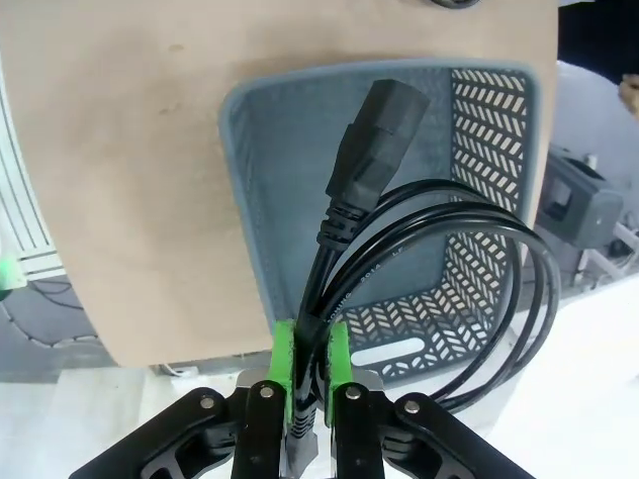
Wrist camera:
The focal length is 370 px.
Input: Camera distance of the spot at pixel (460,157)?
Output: It's about 0.348 m away.
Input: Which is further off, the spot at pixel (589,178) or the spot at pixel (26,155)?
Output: The spot at pixel (589,178) lies farther out.
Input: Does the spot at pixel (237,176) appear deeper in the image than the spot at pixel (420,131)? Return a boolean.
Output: False
